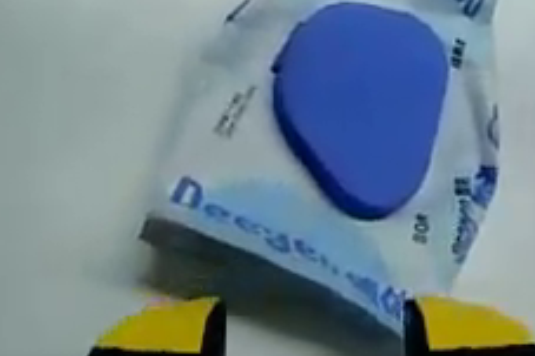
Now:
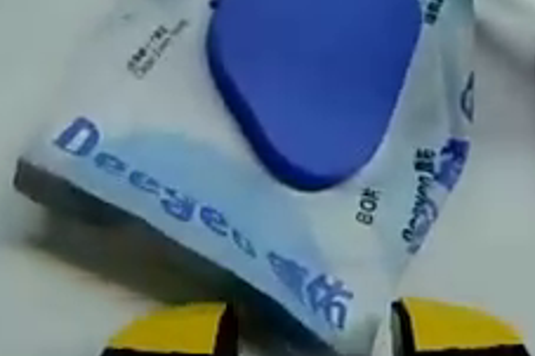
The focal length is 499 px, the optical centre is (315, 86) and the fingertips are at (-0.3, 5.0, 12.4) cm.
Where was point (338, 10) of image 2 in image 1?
[379, 66]
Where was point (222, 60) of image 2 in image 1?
[289, 117]
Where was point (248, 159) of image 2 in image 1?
[319, 197]
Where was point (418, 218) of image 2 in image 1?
[462, 234]
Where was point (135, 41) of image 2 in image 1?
[217, 108]
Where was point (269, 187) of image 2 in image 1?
[340, 219]
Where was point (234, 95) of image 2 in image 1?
[302, 146]
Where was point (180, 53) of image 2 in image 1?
[254, 114]
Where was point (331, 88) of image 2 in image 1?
[381, 133]
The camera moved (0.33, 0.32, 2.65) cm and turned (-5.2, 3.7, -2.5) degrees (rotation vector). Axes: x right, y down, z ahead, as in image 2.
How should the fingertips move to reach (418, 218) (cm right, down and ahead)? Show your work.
Same point in image 1: (462, 234)
Lens distortion: too large to triangulate
Depth ≈ 15.7 cm
Right of the camera ≈ 3.4 cm
Down from the camera ≈ 4.3 cm
Offset = (right, down, depth) - fingertips = (3.4, 4.3, 15.7) - (-0.3, 5.0, 12.4) = (3.7, -0.7, 3.3) cm
Between the fingers? no
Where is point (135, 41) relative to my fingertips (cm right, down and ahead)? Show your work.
Same point in image 1: (217, 108)
Lens distortion: too large to triangulate
Depth ≈ 14.2 cm
Right of the camera ≈ -5.4 cm
Down from the camera ≈ -1.3 cm
Offset = (right, down, depth) - fingertips = (-5.4, -1.3, 14.2) - (-0.3, 5.0, 12.4) = (-5.1, -6.3, 1.8) cm
Between the fingers? no
